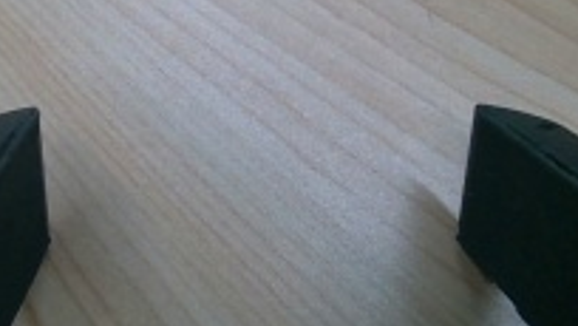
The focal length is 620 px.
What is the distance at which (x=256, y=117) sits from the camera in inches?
4.56

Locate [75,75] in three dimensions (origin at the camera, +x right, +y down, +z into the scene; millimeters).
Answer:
(-42, -17, 115)

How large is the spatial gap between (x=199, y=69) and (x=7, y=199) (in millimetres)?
55

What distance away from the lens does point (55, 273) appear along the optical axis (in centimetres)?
9.9

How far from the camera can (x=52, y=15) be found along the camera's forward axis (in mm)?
120

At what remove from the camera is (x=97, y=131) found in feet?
0.36

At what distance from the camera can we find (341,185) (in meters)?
0.11

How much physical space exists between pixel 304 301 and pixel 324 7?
2.40 inches

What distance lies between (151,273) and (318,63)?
52 millimetres

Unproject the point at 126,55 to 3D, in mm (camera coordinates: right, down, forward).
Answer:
(-32, -21, 118)

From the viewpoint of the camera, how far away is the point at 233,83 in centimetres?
11.8

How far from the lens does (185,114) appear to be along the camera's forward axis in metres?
0.11

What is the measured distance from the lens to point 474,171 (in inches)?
3.55

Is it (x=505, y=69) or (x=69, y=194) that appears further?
(x=505, y=69)

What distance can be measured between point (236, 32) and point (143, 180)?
1.45 inches

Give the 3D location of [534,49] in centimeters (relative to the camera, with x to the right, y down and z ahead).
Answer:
(4.9, -2.3, 13.1)

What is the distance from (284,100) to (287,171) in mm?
15

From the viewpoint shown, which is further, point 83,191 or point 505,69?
point 505,69

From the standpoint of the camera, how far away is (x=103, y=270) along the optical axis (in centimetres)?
10.0

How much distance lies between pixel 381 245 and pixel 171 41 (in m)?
0.06

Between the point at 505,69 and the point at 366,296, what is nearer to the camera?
the point at 366,296
